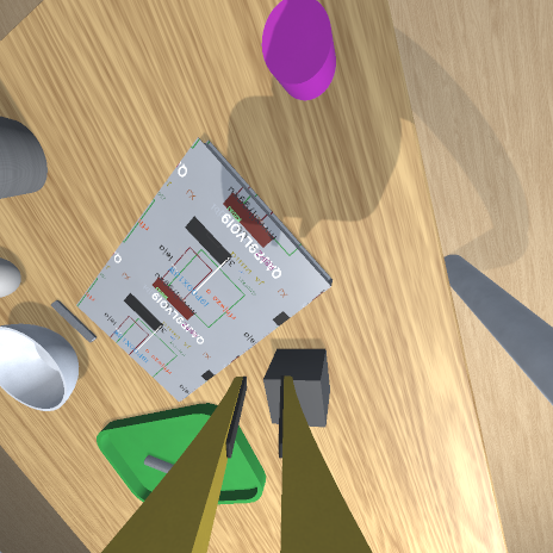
Along the camera's optical axis, how much farther is the book located at [202, 275] than the cylinder located at [299, 47]? Use a full sentence. The distance from the camera to the book located at [202, 275] exceeds that to the cylinder located at [299, 47] by 8.0 centimeters.
Compute the depth of the cube located at [304, 379] in camera coordinates. Use a full sentence. The cube located at [304, 379] is at a depth of 20.7 centimeters.
Where along the depth axis is the bowl located at [31, 364], counting from the camera? Use a full sentence. Measured from the camera, the bowl located at [31, 364] is 33.0 centimeters away.
Guess how far the tray located at [171, 447] is from the lens. Use a full sentence. The tray located at [171, 447] sits 33.2 centimeters from the camera.
Estimate depth: the point at [23, 213]. Use a full sentence. The distance from the camera to the point at [23, 213] comes out to 27.7 centimeters.
Give me the range from the camera to the point at [58, 360]. Use a full sentence. Along the camera's viewing axis, the point at [58, 360] is 27.9 centimeters out.
Is the distance from the camera to the point at [507, 95] smaller than the distance from the camera to the point at [217, 346]? No.
